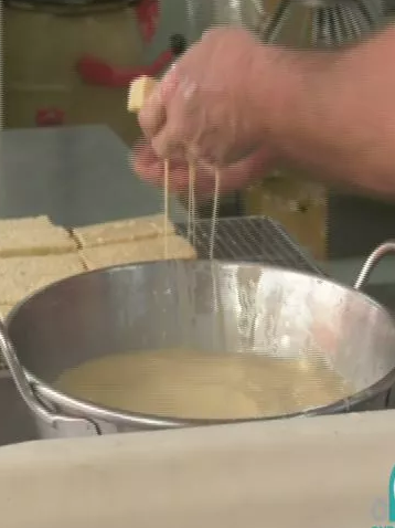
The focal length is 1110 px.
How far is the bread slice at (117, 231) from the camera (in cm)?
106.0
